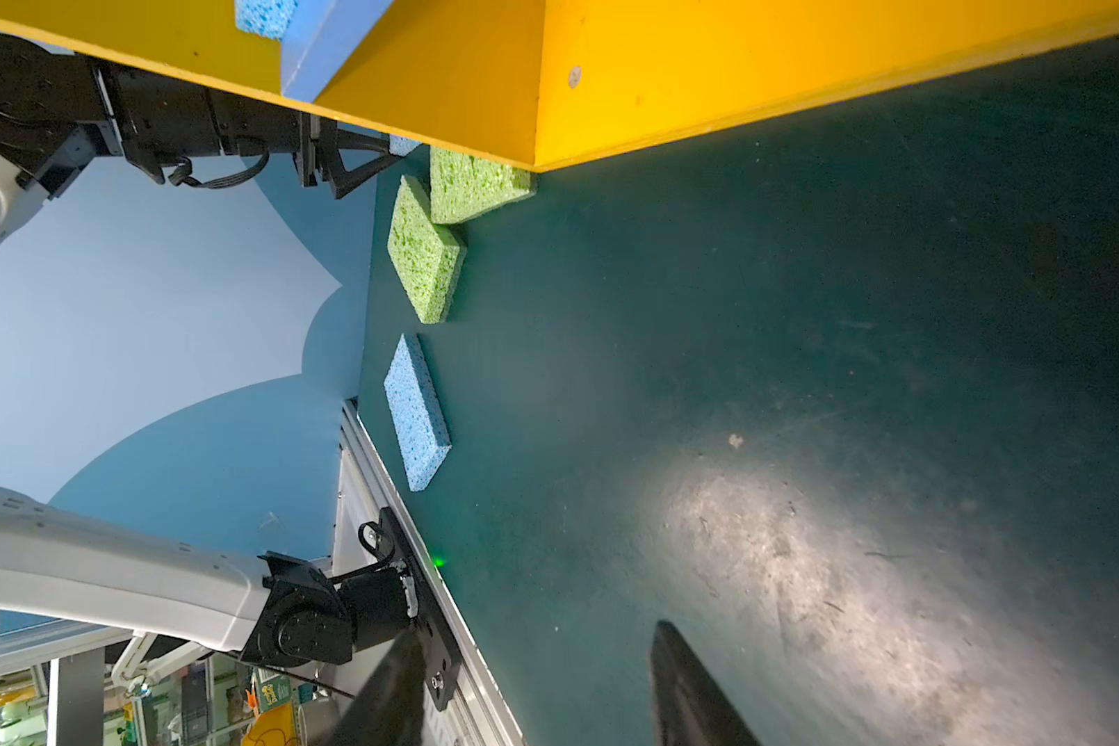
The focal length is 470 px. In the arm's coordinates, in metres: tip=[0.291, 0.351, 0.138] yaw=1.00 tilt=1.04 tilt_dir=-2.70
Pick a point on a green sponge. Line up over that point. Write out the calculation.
Green sponge: pixel (428, 250)
Spot straight below the gripper: (811, 535)
Offset right in the picture ≈ -0.276 m
Offset up in the picture ≈ 0.153 m
Picture right, in the arm's axes = (cos(yaw), sin(yaw)) = (cos(1.00), sin(1.00)) = (0.540, 0.841)
Picture up, in the arm's axes = (-sin(yaw), cos(yaw)) = (-0.841, 0.540)
Move = offset right * picture right + offset up * picture up = -0.276 * (0.540, 0.841) + 0.153 * (-0.841, 0.540) = (-0.278, -0.149) m
New position = tip + move = (0.291, 0.351) + (-0.278, -0.149) = (0.013, 0.202) m
Length of the move = sqrt((-0.278)^2 + (-0.149)^2) = 0.315 m
Already lined up (within 0.02 m)? 0.315 >= 0.02, so no
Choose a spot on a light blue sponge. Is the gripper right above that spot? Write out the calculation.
Light blue sponge: pixel (409, 389)
Spot straight below the gripper: (811, 535)
Offset right in the picture ≈ -0.349 m
Offset up in the picture ≈ 0.049 m
Picture right, in the arm's axes = (cos(yaw), sin(yaw)) = (cos(1.00), sin(1.00)) = (0.540, 0.841)
Picture up, in the arm's axes = (-sin(yaw), cos(yaw)) = (-0.841, 0.540)
Move = offset right * picture right + offset up * picture up = -0.349 * (0.540, 0.841) + 0.049 * (-0.841, 0.540) = (-0.230, -0.267) m
New position = tip + move = (0.291, 0.351) + (-0.230, -0.267) = (0.061, 0.084) m
Length of the move = sqrt((-0.230)^2 + (-0.267)^2) = 0.352 m
Lined up (within 0.02 m)? 0.352 >= 0.02, so no
